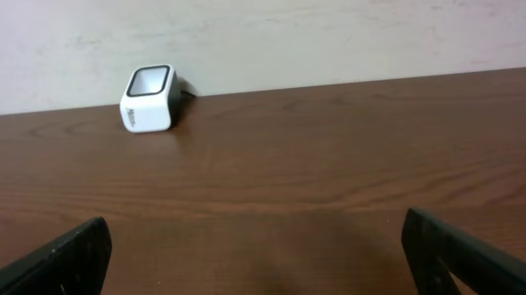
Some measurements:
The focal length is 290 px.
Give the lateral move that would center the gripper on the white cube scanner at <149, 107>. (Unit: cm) Approximately 17.0 centimeters to the left.
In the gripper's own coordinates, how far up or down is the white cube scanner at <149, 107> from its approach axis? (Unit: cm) It's 8.6 centimeters down.
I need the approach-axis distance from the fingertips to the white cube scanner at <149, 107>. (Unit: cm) Something like 37.9 centimeters.
